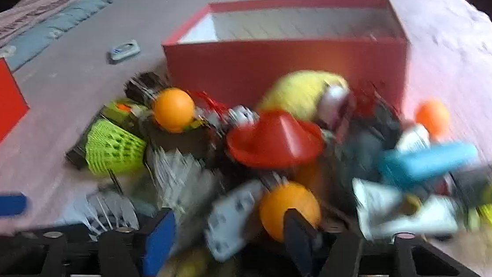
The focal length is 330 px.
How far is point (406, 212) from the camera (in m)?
0.192
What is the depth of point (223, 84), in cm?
38.1
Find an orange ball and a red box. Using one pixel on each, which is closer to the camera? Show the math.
Orange ball: pixel (292, 194), depth ≈ 20.9 cm
Red box: pixel (231, 52), depth ≈ 35.1 cm
Depths: 20.9 < 35.1
Closer: orange ball
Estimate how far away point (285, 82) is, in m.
0.285
